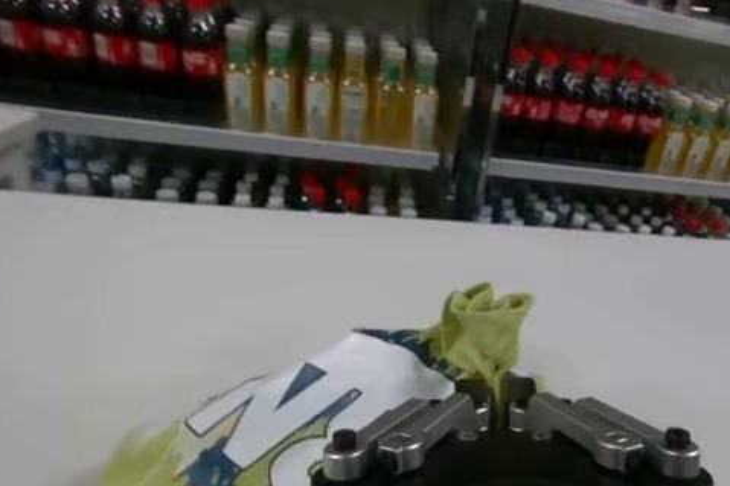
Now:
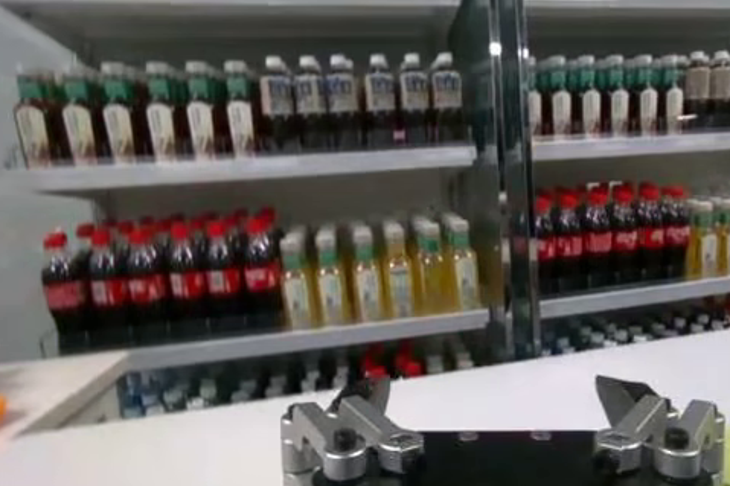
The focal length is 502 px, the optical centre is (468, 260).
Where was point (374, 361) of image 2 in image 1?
[315, 179]
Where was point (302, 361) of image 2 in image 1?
[242, 161]
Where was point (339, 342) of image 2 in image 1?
[279, 151]
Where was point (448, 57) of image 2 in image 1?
out of view
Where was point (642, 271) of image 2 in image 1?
[602, 153]
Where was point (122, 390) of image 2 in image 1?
[43, 147]
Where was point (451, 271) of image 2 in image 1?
[409, 105]
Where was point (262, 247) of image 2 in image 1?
[205, 27]
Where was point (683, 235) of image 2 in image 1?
[653, 126]
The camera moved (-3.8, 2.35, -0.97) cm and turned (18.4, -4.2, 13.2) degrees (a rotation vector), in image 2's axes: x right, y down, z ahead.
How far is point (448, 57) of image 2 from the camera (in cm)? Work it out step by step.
In image 1: out of view, so can't triangulate
Depth by eye ≈ 107.1 cm
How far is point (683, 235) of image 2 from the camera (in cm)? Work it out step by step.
In image 1: (653, 126)
Lens distortion: small
With the camera's turn undone = (653, 126) rotated by (-18.4, 4.2, -13.2) degrees = (669, 246)
Parallax in x = 669 - 683 = -14 px
Pixels from centre = 669 - 468 = 201 px
Depth = (focal length · move right - pixels from centre · move ahead) / parallax = (502 · (-3.8) - 201 · (-0.97)) / (-14) = (-1907.6 - (-194.97)) / (-14) = -1712.63 / (-14) = 122.3 cm
